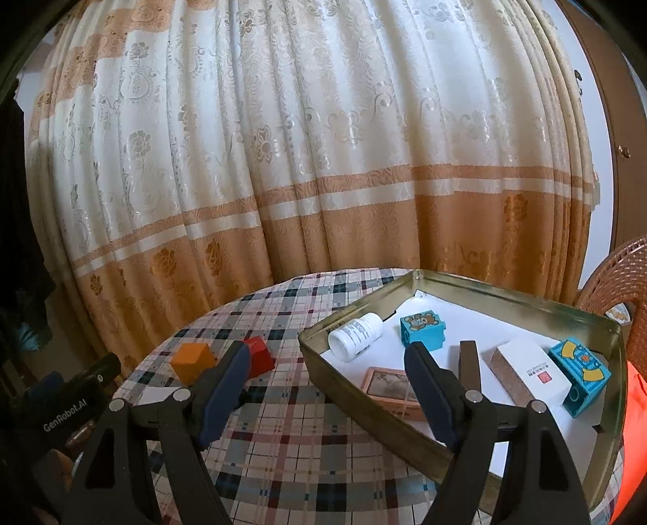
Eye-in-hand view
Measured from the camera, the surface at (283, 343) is 31.2cm away.
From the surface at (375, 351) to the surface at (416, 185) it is 39.2cm.
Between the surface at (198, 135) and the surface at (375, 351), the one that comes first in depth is the surface at (375, 351).
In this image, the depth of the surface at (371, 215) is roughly 47.6cm.
